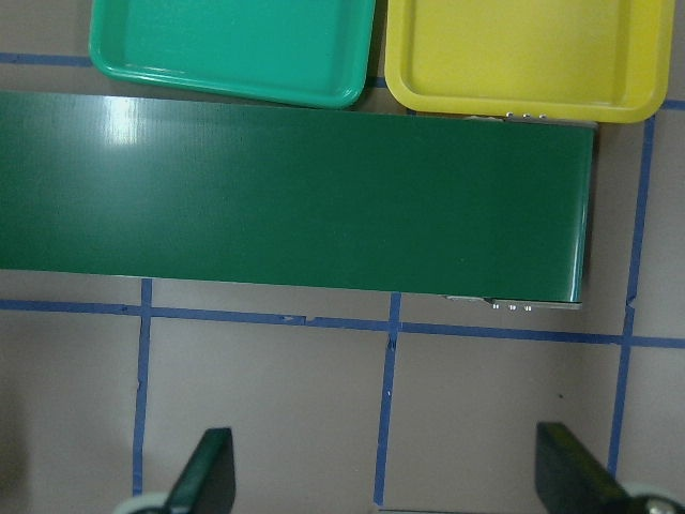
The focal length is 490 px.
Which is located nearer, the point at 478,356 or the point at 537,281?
the point at 537,281

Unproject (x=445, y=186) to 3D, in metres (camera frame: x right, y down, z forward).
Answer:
(0.082, -0.057, 0.419)

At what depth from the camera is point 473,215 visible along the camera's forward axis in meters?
0.42

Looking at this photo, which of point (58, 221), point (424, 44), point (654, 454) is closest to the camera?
point (58, 221)

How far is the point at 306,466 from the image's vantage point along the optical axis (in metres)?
0.50

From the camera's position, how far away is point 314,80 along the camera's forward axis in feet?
1.56

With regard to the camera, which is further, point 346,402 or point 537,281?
point 346,402

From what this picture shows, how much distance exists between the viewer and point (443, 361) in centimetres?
49.7

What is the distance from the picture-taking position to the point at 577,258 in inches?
16.72

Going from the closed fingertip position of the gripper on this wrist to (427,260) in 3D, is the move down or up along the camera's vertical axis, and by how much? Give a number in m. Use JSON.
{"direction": "up", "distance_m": 0.054}

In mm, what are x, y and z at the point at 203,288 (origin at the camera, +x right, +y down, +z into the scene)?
(-143, 34, 487)

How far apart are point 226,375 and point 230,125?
24.3 centimetres

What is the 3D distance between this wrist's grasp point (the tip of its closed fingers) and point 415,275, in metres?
0.27

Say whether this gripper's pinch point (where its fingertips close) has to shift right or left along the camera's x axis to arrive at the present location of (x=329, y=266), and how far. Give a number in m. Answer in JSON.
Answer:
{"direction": "left", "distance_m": 0.028}

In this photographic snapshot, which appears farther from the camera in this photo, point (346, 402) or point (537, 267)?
point (346, 402)

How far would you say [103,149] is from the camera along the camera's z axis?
41.0cm

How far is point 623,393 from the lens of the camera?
506 millimetres

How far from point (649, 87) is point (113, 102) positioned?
0.48 meters

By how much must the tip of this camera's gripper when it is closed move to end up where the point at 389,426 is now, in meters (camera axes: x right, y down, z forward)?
(0.030, 0.115, 0.342)

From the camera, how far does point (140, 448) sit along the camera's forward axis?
0.50 metres

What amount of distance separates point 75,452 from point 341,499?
27.4 cm

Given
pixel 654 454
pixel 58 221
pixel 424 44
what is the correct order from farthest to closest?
pixel 654 454 > pixel 424 44 > pixel 58 221

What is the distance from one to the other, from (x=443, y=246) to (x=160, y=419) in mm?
329

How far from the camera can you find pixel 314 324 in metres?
0.49

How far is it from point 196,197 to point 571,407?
0.42 meters

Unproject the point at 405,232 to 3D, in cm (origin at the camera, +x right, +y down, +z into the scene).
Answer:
(4.8, -1.8, 41.9)

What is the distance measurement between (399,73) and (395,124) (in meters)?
0.07
